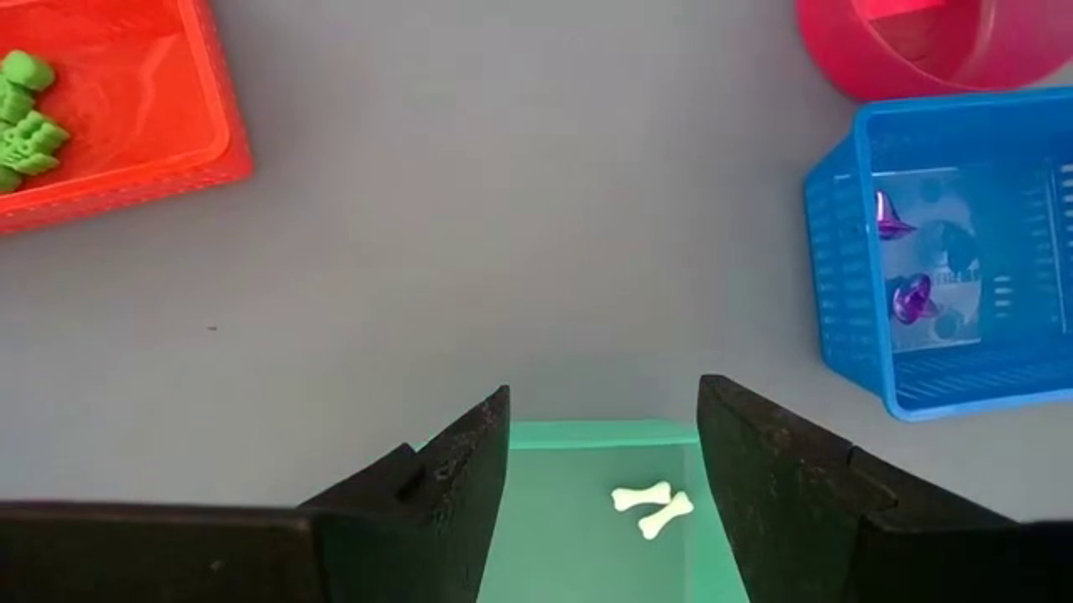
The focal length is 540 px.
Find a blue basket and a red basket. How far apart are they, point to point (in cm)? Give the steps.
Blue basket: pixel (966, 156), depth ≈ 24.1 cm
Red basket: pixel (139, 99), depth ≈ 21.6 cm
Gap across the image ≈ 35.3 cm
Depth gap = 24.1 − 21.6 = 2.5 cm
Distance = √(gap across the image² + depth gap²) = √(35.3² + 2.5²) = 35.4 cm
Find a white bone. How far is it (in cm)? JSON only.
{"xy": [627, 496], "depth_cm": 23.3}
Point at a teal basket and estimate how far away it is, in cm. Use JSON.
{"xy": [572, 555], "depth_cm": 23.5}
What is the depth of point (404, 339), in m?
0.23
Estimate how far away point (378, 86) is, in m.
0.23
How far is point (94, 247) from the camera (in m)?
0.22
